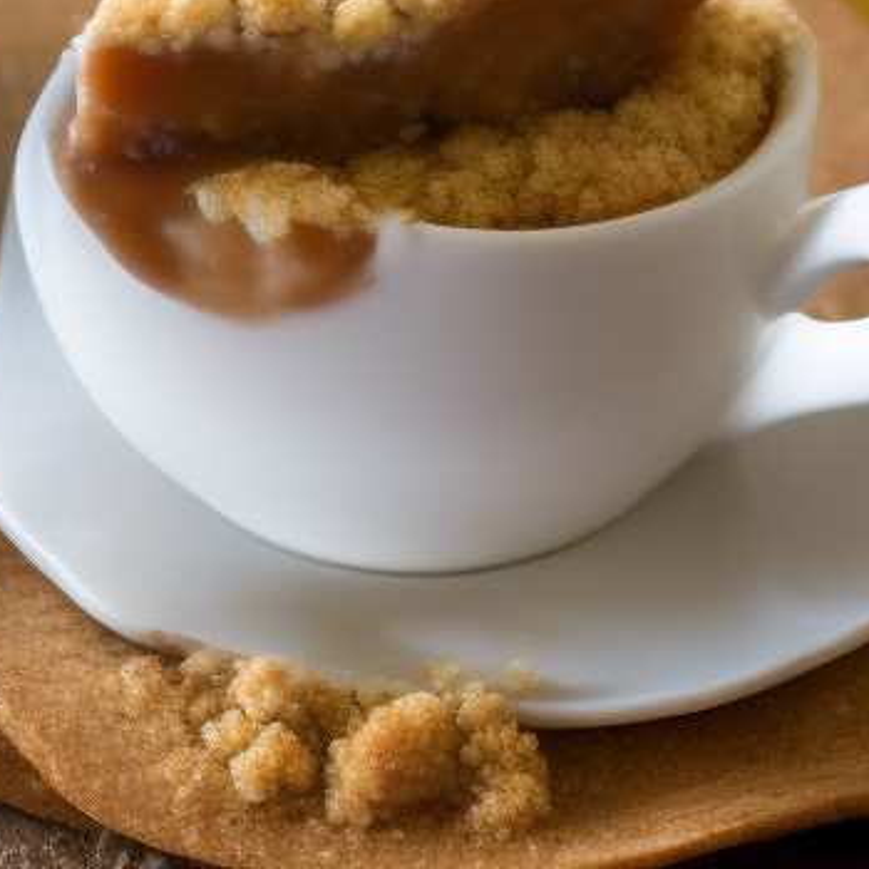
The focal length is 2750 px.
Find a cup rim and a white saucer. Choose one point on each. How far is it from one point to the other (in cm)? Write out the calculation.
Cup rim: at (721, 187), depth ~ 29.7 cm
White saucer: at (567, 614), depth ~ 31.3 cm
Gap in the image plane ~ 5.1 cm
Depth gap = 31.3 - 29.7 = 1.6 cm
Straight-line distance = sqrt(gap in the image plane**2 + depth gap**2) = sqrt(5.1**2 + 1.6**2) = 5.3 cm
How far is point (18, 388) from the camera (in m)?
0.339
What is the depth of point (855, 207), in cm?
30.5
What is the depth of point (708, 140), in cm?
30.5
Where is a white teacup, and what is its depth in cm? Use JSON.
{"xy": [530, 351], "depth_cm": 29.5}
